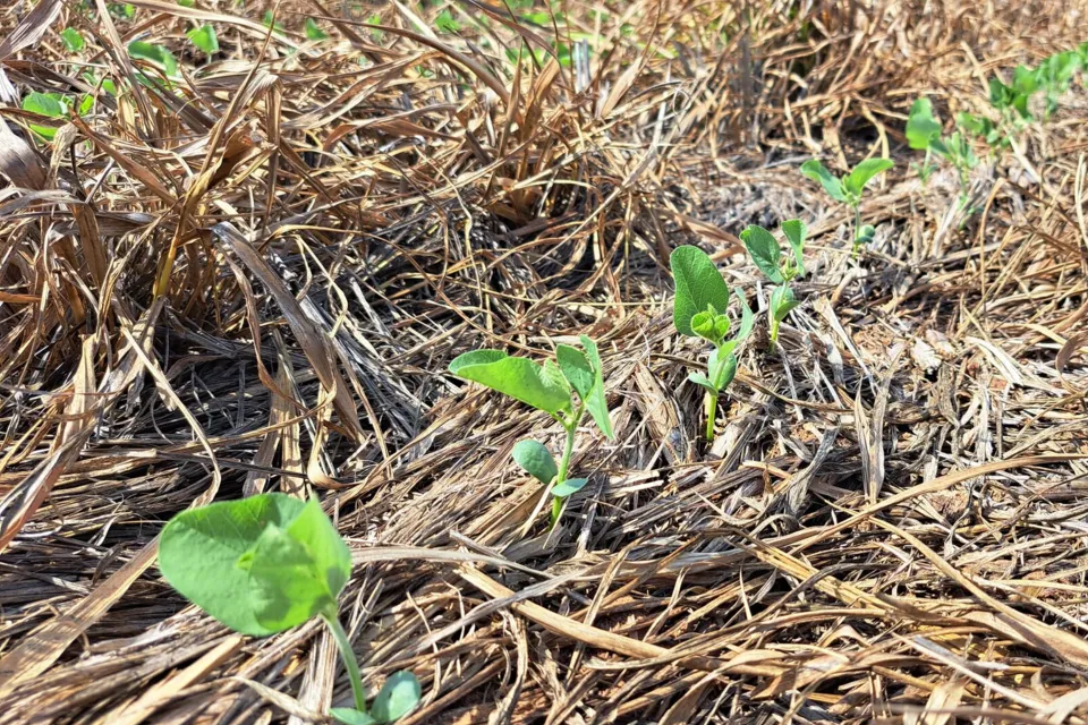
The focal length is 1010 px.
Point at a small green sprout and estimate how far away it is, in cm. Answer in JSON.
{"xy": [707, 322], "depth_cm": 41.9}
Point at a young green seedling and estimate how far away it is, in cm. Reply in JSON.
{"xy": [549, 400], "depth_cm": 36.9}
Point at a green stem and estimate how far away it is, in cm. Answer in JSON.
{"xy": [563, 467], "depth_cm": 37.0}
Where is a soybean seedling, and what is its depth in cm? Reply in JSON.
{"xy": [277, 583], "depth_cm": 27.8}
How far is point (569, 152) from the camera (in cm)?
58.2
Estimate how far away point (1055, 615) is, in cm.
36.4
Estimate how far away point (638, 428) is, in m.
0.430
